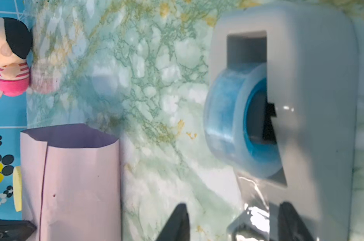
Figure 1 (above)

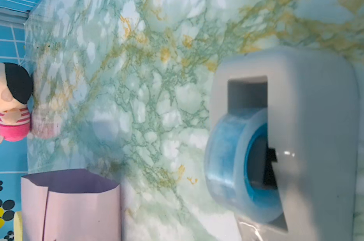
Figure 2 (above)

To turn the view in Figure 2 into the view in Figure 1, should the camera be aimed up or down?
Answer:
down
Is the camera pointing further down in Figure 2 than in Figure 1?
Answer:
no
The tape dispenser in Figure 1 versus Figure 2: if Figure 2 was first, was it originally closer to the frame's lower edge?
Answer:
yes
